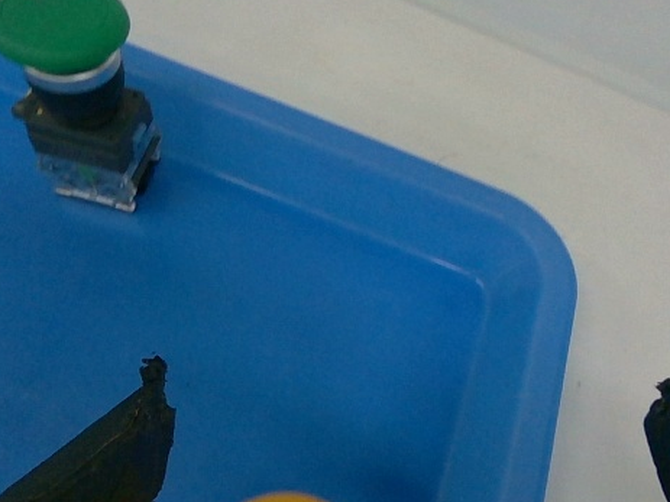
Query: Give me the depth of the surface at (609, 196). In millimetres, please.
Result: 276 mm
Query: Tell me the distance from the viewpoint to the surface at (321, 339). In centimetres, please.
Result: 21.3 cm
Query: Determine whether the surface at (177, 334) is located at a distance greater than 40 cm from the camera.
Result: No
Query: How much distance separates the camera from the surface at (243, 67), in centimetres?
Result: 28.2 cm
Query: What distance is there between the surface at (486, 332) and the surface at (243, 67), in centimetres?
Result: 16.9 cm
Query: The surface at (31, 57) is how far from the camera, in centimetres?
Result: 16.6 cm
